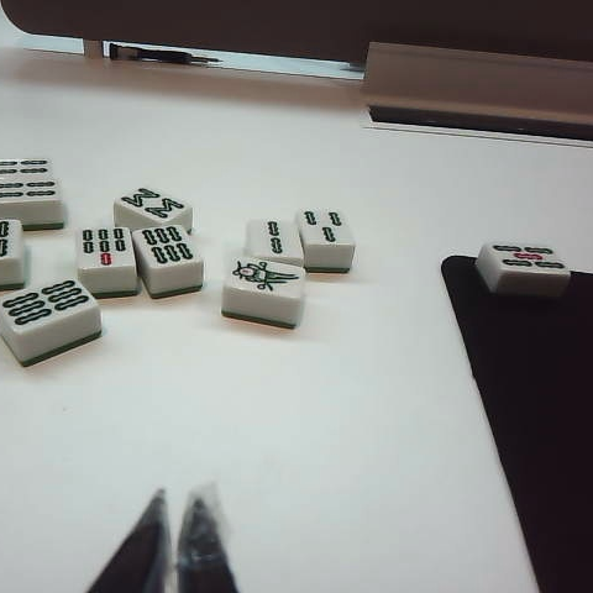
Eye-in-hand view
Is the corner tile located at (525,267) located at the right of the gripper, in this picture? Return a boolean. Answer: True
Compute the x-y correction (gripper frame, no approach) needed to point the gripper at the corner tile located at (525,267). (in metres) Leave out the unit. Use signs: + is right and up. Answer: [0.182, -0.067]
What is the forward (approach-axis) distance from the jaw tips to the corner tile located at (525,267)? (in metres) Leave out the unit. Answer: 0.239
